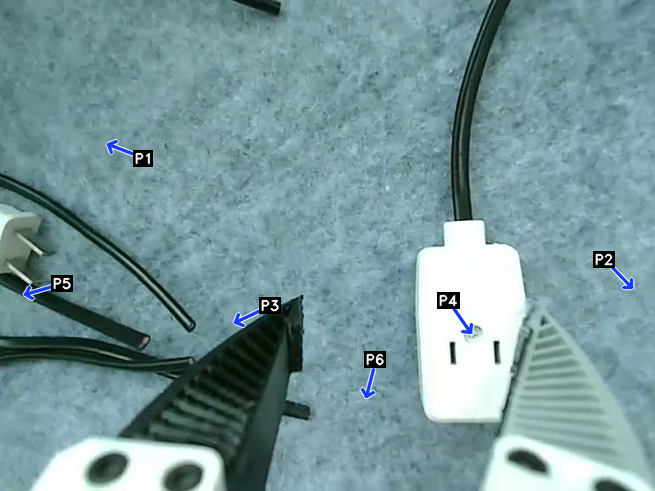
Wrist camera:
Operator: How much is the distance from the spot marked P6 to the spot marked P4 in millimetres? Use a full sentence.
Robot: As the crow flies, the spot marked P6 to the spot marked P4 is 51mm.
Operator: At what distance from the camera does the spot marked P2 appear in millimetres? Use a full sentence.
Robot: In this image, the depth of the spot marked P2 is roughly 139mm.
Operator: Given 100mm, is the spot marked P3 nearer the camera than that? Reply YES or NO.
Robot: NO
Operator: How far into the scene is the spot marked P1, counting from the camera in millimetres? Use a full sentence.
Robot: Judging by eye, the spot marked P1 is 160mm from the camera.
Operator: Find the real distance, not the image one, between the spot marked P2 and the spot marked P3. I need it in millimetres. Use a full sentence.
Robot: A straight line from the spot marked P2 to the spot marked P3 would be 127mm long.
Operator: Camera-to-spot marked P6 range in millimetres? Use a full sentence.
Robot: The distance between the lens and the spot marked P6 is 161mm.
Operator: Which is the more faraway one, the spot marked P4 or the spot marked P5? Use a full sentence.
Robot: Comparing the spot marked P4 with the spot marked P5, the object at greater depth is the spot marked P5.
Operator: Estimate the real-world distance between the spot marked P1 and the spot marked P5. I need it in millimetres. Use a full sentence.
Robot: A straight line from the spot marked P1 to the spot marked P5 would be 66mm long.
